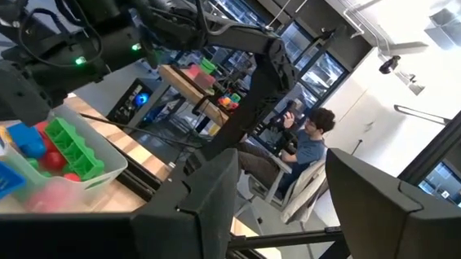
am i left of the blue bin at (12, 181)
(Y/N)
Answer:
N
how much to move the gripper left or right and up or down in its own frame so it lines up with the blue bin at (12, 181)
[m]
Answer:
left by 0.338 / down by 0.144
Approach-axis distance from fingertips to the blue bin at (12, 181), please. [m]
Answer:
0.195
